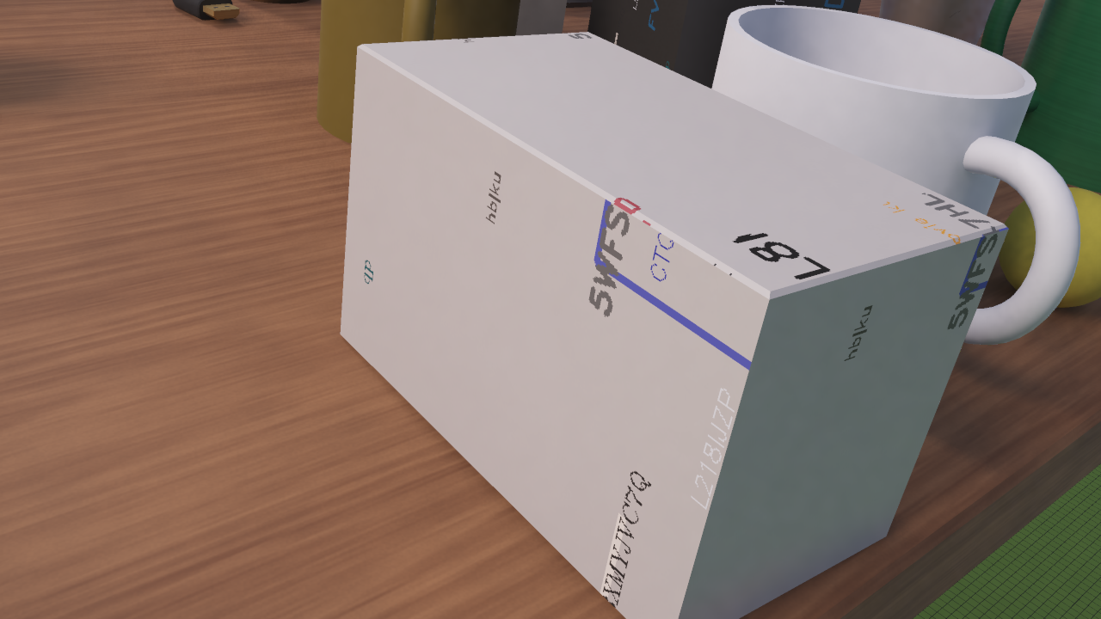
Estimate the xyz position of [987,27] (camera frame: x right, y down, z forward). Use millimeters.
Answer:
(191, -123, 456)

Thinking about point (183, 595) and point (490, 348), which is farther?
point (490, 348)

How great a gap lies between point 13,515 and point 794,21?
10.23 inches

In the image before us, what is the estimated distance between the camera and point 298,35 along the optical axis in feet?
1.628

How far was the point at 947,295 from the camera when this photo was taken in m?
0.191

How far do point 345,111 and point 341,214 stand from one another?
0.215ft

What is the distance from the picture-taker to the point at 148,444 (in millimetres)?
222

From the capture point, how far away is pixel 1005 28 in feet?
1.487

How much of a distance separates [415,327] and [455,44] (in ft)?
0.219

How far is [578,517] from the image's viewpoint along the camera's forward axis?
0.203 m

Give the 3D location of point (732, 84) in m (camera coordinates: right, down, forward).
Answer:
(0.051, -0.063, 0.292)

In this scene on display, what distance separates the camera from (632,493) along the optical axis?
0.617 feet

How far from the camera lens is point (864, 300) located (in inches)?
6.77

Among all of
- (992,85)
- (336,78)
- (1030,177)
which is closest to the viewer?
(1030,177)

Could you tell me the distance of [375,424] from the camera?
24.0 cm

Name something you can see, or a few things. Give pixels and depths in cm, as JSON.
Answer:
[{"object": "box", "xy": [651, 310], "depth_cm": 17.4}]

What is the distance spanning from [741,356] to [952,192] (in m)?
0.146

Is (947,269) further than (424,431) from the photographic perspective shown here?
No
